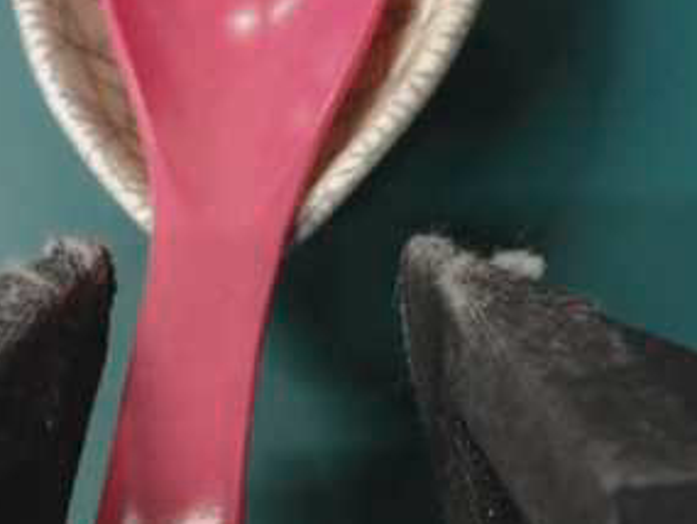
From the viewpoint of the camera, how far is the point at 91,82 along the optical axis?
19.1cm

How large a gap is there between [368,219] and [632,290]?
34 mm

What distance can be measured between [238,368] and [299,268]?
0.132ft

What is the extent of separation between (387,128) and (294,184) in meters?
0.013

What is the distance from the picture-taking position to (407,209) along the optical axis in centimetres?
20.4

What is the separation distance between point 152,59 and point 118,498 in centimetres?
6.0

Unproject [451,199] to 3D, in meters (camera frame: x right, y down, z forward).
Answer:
(0.013, -0.008, 0.204)

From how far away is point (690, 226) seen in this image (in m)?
0.201

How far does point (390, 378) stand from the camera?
0.639 ft

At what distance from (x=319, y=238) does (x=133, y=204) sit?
33mm

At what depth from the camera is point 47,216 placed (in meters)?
0.206

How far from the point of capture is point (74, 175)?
209 mm

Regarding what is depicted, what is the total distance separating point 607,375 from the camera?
0.117 metres

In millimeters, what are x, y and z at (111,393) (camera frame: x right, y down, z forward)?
(-29, 16, 196)

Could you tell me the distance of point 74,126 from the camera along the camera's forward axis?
0.599ft

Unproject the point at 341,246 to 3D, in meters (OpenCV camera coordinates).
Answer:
(-0.001, -0.002, 0.202)

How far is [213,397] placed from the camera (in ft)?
0.522
